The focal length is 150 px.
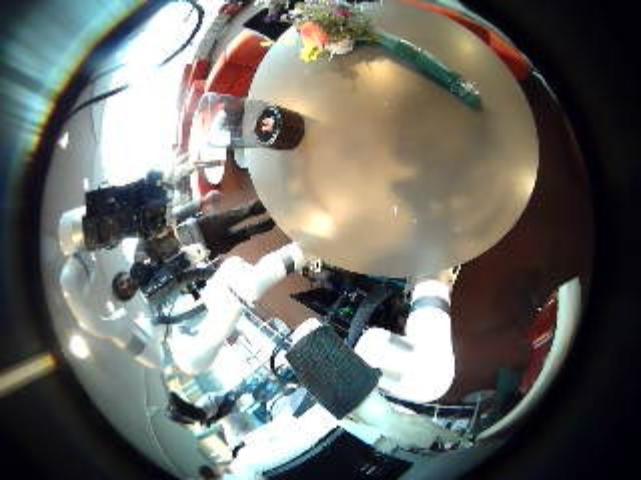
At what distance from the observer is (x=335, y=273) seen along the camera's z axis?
57.0cm

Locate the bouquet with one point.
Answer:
(369, 37)

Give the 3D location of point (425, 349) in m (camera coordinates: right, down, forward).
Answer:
(0.165, 0.170, 0.159)

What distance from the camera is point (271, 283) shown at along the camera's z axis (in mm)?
440

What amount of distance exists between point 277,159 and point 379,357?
55.4 centimetres

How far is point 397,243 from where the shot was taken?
31.9 centimetres

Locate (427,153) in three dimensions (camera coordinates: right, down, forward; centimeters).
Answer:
(21.1, -15.8, 22.1)

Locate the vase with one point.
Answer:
(271,127)

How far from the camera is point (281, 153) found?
433 millimetres

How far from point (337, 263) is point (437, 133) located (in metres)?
0.406

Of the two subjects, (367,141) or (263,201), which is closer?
(367,141)

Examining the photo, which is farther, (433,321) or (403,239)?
(403,239)

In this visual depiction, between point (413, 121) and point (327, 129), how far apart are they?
19.9 centimetres

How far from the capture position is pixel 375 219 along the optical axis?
333 mm

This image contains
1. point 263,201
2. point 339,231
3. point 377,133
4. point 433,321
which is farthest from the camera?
point 263,201

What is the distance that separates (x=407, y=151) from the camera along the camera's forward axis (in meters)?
0.243

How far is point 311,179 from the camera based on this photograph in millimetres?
402

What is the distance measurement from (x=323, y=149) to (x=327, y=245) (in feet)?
0.872

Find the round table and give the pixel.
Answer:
(411, 181)

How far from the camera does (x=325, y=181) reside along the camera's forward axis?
0.378m
